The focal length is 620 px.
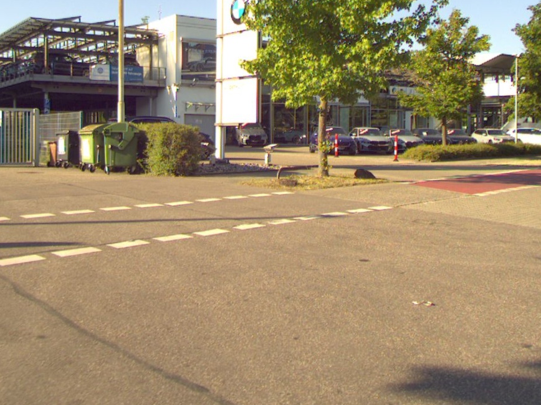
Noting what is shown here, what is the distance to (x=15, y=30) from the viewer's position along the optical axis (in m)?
41.9

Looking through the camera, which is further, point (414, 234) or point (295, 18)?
point (295, 18)

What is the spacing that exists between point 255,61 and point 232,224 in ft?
27.0

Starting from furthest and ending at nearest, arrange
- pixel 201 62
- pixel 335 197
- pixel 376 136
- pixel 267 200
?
pixel 201 62 > pixel 376 136 > pixel 335 197 > pixel 267 200

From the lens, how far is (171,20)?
42739mm

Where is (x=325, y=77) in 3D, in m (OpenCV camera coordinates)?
(1.26, -2.83, 14.63)

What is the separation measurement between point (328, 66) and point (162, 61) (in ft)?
103

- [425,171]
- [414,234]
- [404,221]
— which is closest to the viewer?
[414,234]

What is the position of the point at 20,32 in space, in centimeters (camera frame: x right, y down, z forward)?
(-1823, -1188, 4245)

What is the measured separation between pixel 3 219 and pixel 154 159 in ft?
27.7

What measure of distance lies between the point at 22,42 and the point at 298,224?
42.9 meters

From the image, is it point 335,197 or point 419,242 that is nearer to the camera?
point 419,242

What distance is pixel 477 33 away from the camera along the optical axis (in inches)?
1193

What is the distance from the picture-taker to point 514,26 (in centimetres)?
3397

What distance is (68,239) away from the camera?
7.31 meters

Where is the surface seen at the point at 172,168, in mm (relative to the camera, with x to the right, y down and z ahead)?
(-2632, -873, 16454)

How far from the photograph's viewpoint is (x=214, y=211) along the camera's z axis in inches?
396

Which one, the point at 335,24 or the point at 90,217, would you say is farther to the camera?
the point at 335,24

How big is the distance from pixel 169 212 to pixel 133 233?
180 centimetres

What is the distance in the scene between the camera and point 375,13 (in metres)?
14.5

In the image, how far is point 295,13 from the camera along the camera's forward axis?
14563mm

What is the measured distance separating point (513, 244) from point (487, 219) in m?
1.91

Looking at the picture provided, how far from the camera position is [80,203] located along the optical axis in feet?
33.4
